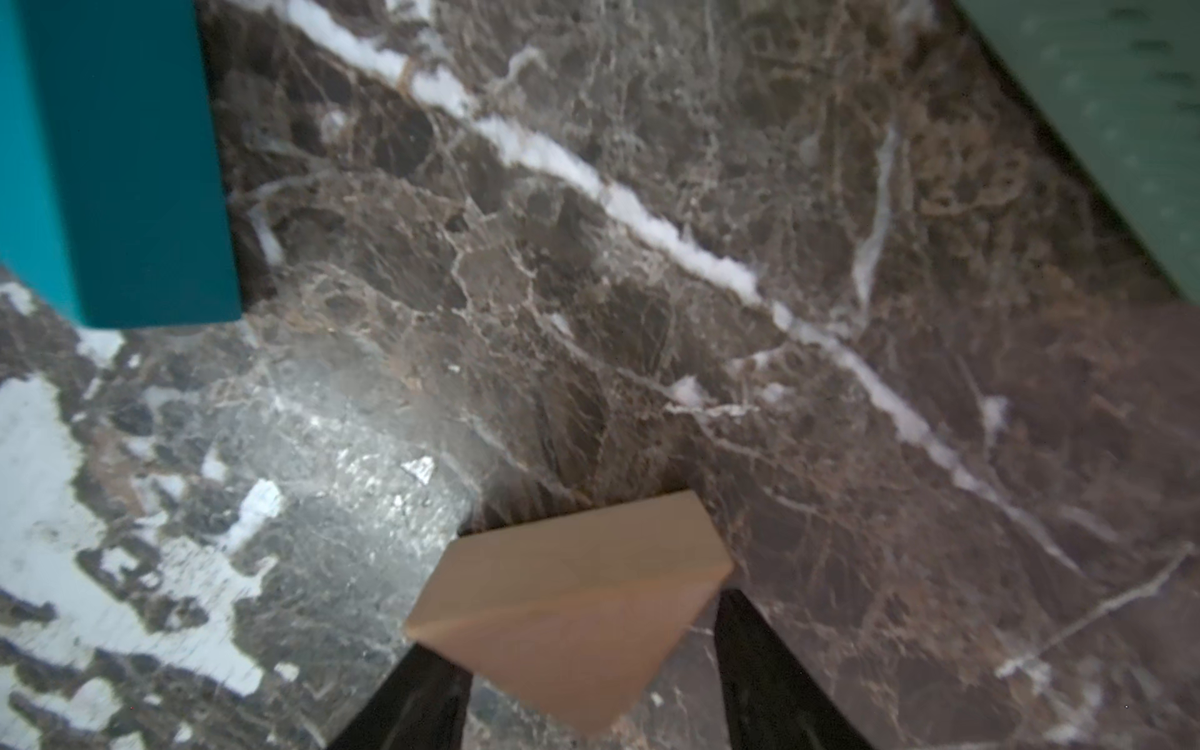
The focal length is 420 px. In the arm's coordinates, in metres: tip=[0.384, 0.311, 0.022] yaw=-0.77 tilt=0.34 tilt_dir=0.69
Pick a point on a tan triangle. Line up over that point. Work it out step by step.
Tan triangle: pixel (570, 604)
Where the gripper would land: (596, 589)
Offset right in the picture ≈ -0.007 m
Offset up in the picture ≈ 0.016 m (measured in the arm's xy plane; from this camera angle, the point appears below the landing spot)
Picture right, in the arm's axes = (cos(yaw), sin(yaw)) = (cos(-0.77), sin(-0.77)) = (0.718, -0.696)
Picture up, in the arm's axes = (-sin(yaw), cos(yaw)) = (0.696, 0.718)
Move = offset right × picture right + offset up × picture up = -0.007 × (0.718, -0.696) + 0.016 × (0.696, 0.718) = (0.006, 0.016) m
Goal = tip + move = (0.384, 0.311) + (0.006, 0.016) = (0.390, 0.327) m
Length of the move = √(0.006² + 0.016²) = 0.017 m
Lined up before the move (within 0.02 m)? 0.017 < 0.02, so yes
